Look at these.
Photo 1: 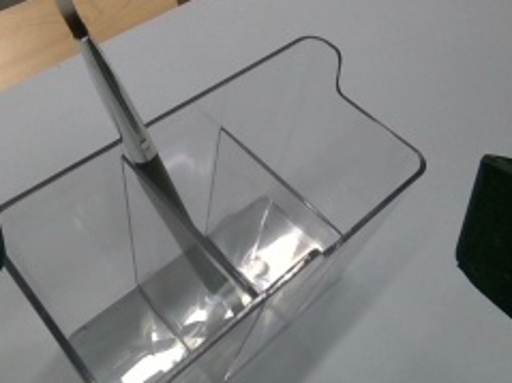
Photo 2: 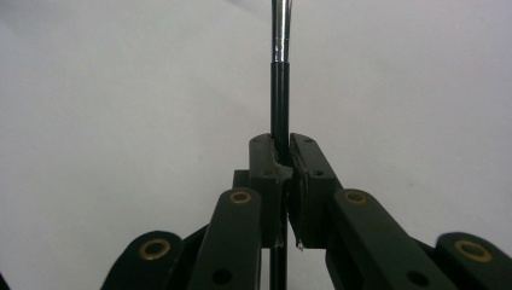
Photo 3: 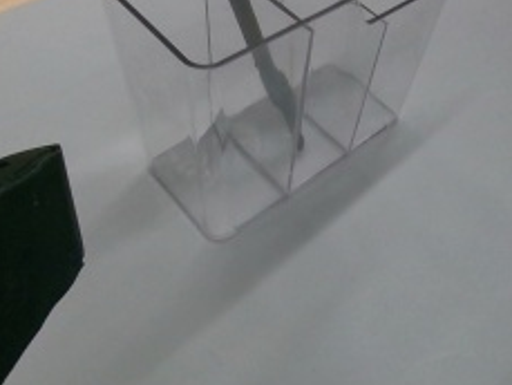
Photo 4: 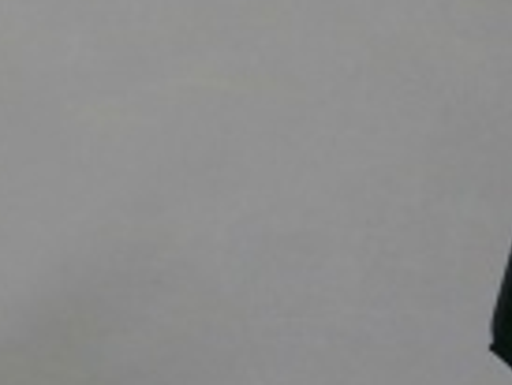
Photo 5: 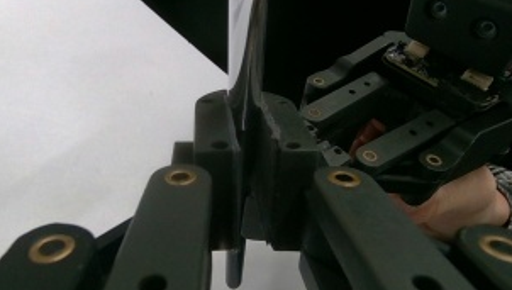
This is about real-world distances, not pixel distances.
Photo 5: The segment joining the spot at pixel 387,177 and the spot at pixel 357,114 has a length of 4 centimeters.
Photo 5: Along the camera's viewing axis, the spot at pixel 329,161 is 13 centimeters out.
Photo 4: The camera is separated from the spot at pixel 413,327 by 23 centimeters.
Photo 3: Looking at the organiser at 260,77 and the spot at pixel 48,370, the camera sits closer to the organiser at 260,77.
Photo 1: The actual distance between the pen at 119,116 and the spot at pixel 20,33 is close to 27 centimeters.
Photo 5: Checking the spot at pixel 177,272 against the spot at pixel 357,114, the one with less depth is the spot at pixel 177,272.
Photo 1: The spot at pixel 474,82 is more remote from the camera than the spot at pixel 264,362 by 14 centimeters.
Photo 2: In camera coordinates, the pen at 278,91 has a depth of 9 centimeters.
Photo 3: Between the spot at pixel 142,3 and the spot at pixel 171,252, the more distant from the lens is the spot at pixel 171,252.
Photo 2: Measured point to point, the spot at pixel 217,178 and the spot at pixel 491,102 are 20 centimeters apart.
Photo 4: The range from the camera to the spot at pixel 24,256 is 20 centimeters.
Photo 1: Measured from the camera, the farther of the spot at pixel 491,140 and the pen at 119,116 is the spot at pixel 491,140.
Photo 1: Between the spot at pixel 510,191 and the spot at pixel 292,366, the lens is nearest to the spot at pixel 510,191.
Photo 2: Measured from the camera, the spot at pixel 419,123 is 19 centimeters away.
